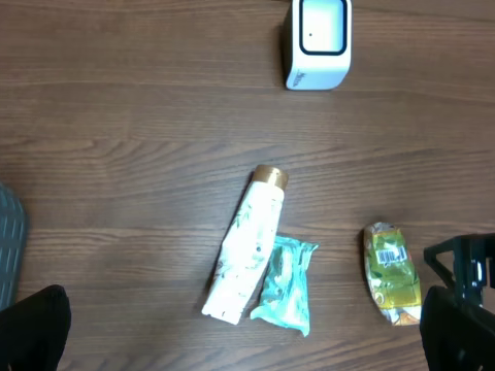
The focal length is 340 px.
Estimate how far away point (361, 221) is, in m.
0.503
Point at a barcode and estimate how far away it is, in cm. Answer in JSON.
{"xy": [395, 256], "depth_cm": 43.8}
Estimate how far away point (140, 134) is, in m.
0.478
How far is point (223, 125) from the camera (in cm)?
50.0
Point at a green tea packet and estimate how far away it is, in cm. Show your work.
Location: (283, 309)
Edge pixels: (279, 324), (305, 242)
Apparent size = sqrt((305 - 279)^2 + (324 - 242)^2) = 86 px
Physical size: about 11.4 cm
Depth = focal length * physical size / apparent size = 340 * 11.4 / 86 = 45.1 cm
